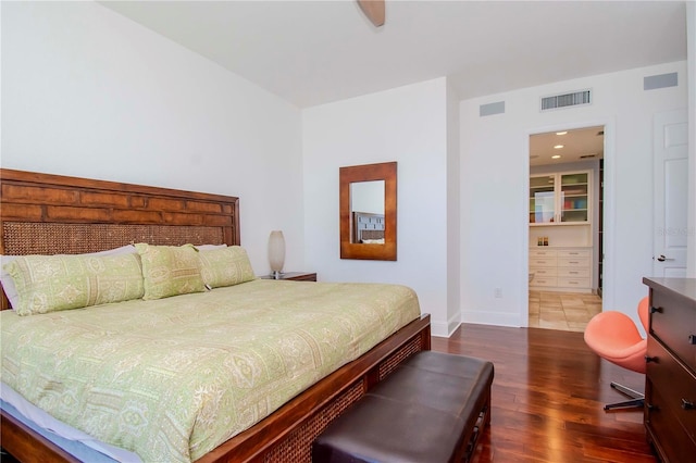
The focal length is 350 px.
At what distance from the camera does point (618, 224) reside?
385cm

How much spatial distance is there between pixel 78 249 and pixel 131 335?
140 centimetres

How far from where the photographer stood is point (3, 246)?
205 cm

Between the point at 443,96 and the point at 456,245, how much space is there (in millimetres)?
1804

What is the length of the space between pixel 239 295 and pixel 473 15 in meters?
2.83

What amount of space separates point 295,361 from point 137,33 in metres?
3.04

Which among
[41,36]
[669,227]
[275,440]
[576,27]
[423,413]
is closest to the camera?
[275,440]

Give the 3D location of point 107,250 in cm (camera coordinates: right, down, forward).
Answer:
(-176, 14, 254)

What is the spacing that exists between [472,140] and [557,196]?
389 centimetres

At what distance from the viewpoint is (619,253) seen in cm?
384

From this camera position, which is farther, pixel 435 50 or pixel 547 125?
pixel 547 125

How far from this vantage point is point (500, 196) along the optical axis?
4.39 metres

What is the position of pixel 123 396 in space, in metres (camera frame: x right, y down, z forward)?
(-0.70, 0.51, 1.08)

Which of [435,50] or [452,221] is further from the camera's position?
[452,221]

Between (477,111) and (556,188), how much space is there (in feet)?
12.8

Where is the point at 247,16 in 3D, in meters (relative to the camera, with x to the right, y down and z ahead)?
(-0.81, -1.74, 2.81)

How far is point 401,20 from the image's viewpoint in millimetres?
2844

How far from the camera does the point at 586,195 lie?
7023 millimetres

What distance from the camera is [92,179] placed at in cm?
248

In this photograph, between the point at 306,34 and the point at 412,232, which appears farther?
the point at 412,232

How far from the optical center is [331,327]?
5.36 ft

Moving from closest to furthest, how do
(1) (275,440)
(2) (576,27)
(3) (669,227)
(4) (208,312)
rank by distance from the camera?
(1) (275,440) < (4) (208,312) < (2) (576,27) < (3) (669,227)

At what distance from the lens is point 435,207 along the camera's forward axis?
4.02 metres
